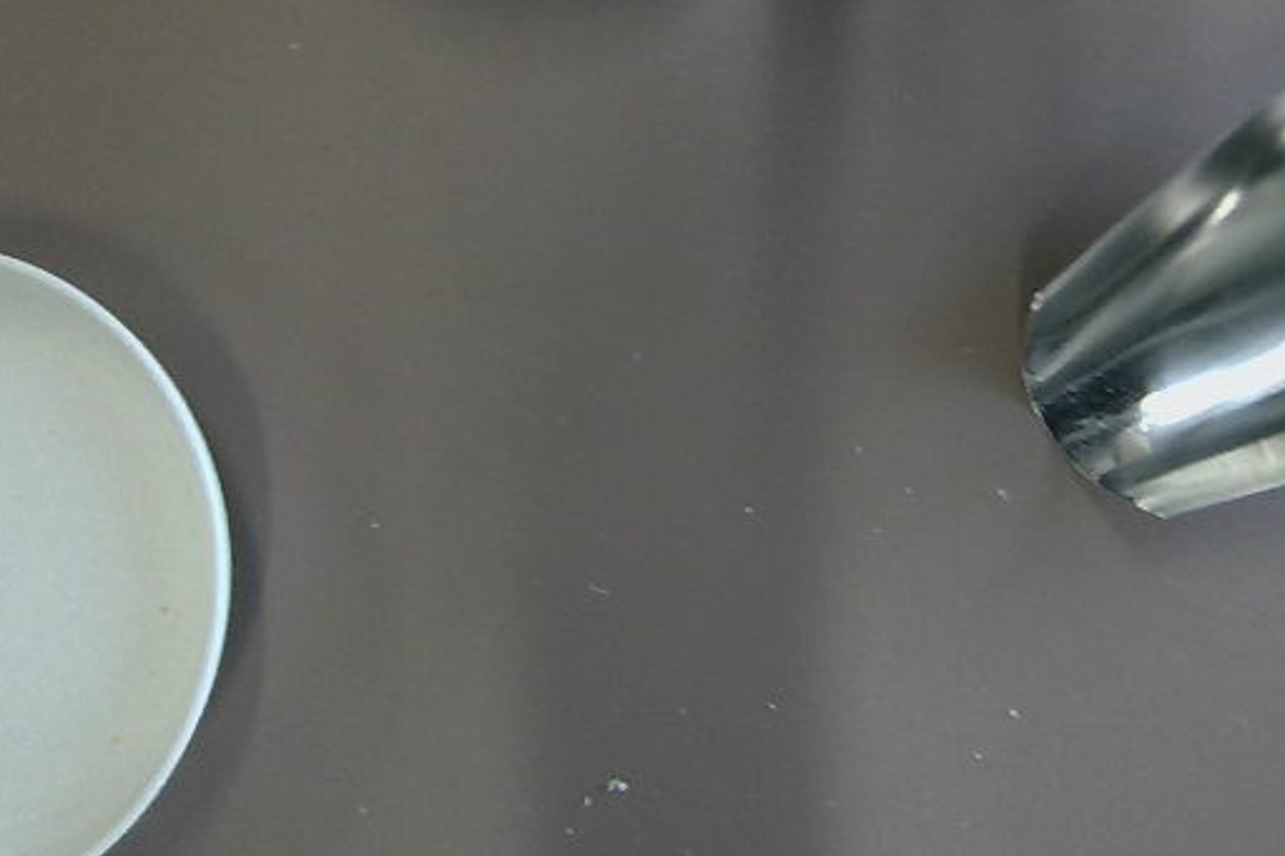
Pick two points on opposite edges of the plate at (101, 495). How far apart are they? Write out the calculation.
True span ~ 15.7 cm
Edge pixels: (106, 312), (106, 849)
Span in pixels = 849 - 312 = 537 px
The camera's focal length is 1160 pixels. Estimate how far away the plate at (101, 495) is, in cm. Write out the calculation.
Depth = focal length * true span / span in pixels = 1160 * 15.7 / 537 = 33.9 cm
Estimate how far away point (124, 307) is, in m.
0.367
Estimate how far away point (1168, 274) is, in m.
0.316
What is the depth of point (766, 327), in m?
0.350
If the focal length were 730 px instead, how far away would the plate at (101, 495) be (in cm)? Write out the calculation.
Depth = focal length * true span / span in pixels = 730 * 15.7 / 537 = 21.3 cm
